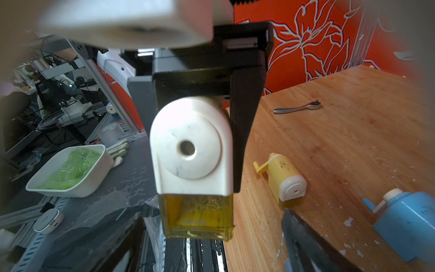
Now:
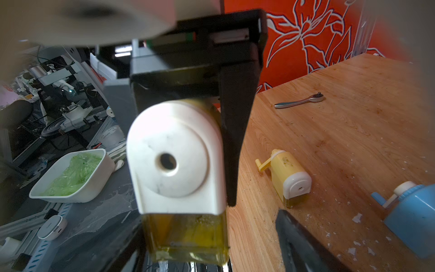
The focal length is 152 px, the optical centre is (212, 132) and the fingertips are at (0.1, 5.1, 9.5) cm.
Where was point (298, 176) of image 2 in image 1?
[294, 179]
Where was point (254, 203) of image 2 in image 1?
[251, 204]
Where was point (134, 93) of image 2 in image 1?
[155, 89]
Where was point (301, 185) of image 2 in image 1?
[296, 188]
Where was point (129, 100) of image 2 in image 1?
[151, 95]
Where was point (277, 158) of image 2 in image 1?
[275, 161]
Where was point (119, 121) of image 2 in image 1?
[139, 114]
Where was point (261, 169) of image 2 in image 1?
[258, 172]
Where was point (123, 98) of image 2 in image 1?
[145, 93]
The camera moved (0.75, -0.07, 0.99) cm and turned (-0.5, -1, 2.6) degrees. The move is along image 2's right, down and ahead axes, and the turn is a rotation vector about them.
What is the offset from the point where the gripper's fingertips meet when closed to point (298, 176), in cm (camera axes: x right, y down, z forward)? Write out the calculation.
Match in image 1: (294, 179)
Lens distortion: small
With the camera's turn undone = (294, 179) rotated by (0.5, 1, -2.6) degrees = (299, 174)
Disparity in y = 174 − 176 = -2 px, too small to triangulate
Depth ≈ 25.2 cm
Right of the camera ≈ 14.2 cm
Down from the camera ≈ 6.7 cm
Offset = (right, down, depth) − fingertips = (14.2, 6.7, 25.2) − (0.1, 5.1, 9.5) = (14.1, 1.6, 15.7) cm
Between the fingers? no
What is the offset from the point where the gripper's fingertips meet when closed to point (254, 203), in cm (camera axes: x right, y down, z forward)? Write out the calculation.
Match in image 1: (251, 204)
Lens distortion: small
With the camera's turn undone = (251, 204) rotated by (0.5, 1, -2.6) degrees = (257, 201)
Disparity in x = 257 − 254 = 3 px, too small to triangulate
Depth ≈ 32.6 cm
Right of the camera ≈ 9.0 cm
Down from the camera ≈ 14.2 cm
Offset = (right, down, depth) − fingertips = (9.0, 14.2, 32.6) − (0.1, 5.1, 9.5) = (8.9, 9.1, 23.1) cm
Between the fingers? no
